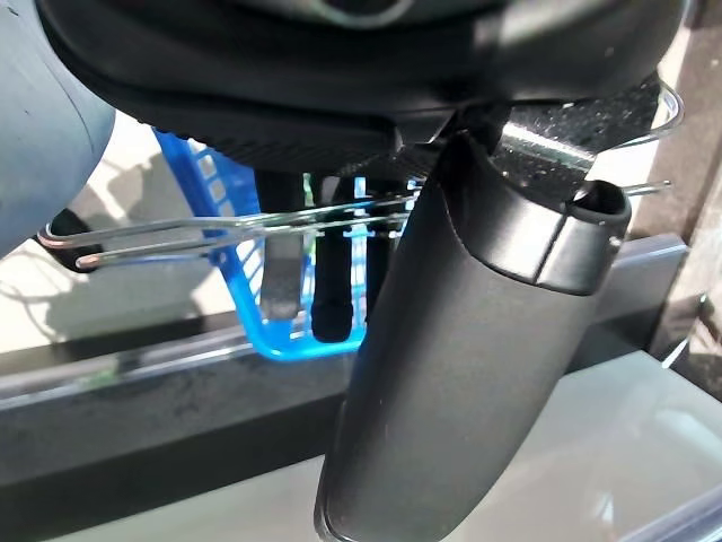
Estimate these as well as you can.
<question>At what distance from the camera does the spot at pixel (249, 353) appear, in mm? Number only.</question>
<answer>581</answer>
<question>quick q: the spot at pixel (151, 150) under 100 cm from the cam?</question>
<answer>Yes</answer>
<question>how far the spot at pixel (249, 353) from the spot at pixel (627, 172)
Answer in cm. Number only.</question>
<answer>89</answer>
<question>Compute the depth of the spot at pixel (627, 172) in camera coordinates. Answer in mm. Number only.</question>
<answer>831</answer>
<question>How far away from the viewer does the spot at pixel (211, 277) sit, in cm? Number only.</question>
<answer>63</answer>
